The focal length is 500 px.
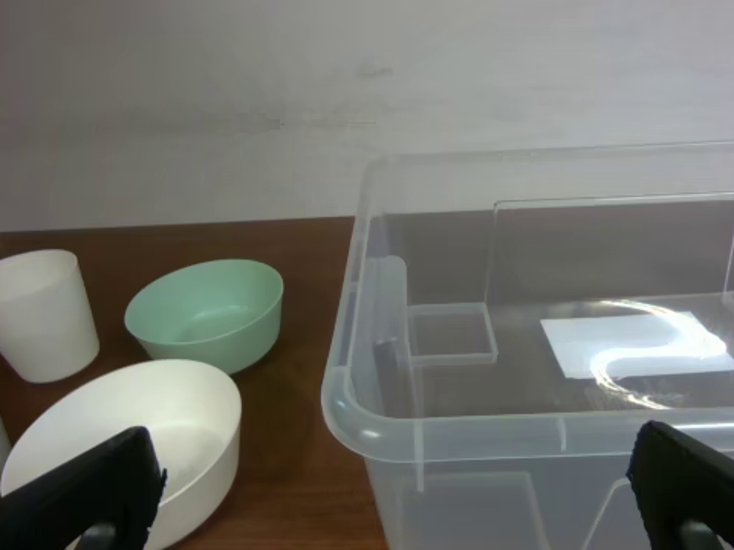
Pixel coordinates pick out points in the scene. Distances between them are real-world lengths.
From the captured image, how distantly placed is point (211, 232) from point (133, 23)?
0.240 meters

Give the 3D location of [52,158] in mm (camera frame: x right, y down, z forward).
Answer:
(-384, -144, 634)

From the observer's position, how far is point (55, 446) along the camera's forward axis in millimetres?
288

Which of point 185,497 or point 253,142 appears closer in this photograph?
point 185,497

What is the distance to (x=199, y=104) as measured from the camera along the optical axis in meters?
0.588

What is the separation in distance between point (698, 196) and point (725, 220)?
37 mm

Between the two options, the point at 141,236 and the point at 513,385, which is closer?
the point at 513,385

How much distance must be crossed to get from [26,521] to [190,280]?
15.19 inches

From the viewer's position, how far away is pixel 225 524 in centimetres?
27.5

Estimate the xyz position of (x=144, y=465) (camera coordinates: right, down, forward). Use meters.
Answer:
(-0.040, 0.035, 0.093)

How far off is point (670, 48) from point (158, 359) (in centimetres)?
58.6

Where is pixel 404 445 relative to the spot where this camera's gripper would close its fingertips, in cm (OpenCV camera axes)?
(0.6, 1.7, 5.2)

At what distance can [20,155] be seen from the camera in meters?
0.635

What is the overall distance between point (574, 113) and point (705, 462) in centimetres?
56.1

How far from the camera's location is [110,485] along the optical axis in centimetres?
8.3

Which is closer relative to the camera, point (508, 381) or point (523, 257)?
point (508, 381)

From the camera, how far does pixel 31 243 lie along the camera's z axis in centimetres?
64.5

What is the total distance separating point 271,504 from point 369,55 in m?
0.458

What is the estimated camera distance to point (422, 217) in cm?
37.2

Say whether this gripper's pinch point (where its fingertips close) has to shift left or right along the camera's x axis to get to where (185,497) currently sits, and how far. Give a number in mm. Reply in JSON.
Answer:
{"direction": "left", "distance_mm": 94}

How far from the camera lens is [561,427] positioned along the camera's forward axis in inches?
5.74

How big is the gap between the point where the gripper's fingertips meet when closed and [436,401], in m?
0.251

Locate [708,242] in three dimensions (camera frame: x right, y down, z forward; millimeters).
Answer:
(277, -27, 381)

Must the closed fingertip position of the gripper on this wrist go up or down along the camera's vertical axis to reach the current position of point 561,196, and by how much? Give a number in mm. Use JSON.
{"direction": "up", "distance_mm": 93}

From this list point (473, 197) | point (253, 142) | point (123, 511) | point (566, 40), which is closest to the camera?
point (123, 511)

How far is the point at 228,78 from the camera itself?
22.47 inches

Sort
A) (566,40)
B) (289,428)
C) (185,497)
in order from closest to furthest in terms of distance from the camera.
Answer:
(185,497) < (289,428) < (566,40)
